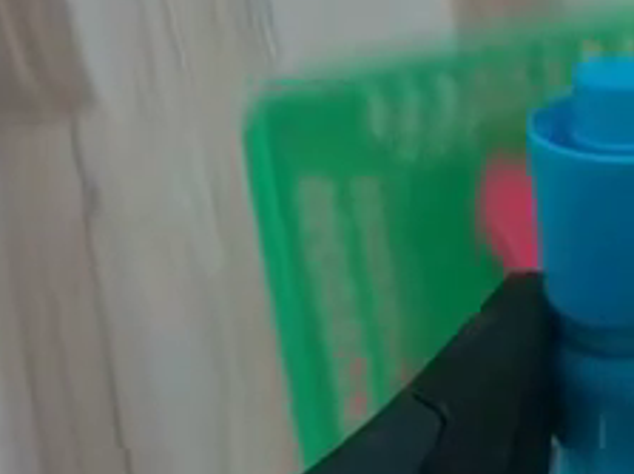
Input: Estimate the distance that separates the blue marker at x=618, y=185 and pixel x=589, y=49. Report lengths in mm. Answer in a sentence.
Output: The Euclidean distance from the blue marker at x=618, y=185 to pixel x=589, y=49 measures 91 mm.
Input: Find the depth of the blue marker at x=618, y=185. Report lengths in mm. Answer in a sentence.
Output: The distance from the camera to the blue marker at x=618, y=185 is 79 mm.
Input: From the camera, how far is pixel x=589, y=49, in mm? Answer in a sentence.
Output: Pixel x=589, y=49 is at a depth of 162 mm.
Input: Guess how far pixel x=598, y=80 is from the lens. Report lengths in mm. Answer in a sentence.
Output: From the viewpoint of this photo, pixel x=598, y=80 is 81 mm away.
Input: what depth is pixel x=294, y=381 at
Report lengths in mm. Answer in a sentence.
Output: In this image, the depth of pixel x=294, y=381 is roughly 168 mm.
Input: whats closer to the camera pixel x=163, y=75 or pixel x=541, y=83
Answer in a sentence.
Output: Measured from the camera, the closer of pixel x=163, y=75 and pixel x=541, y=83 is pixel x=541, y=83.
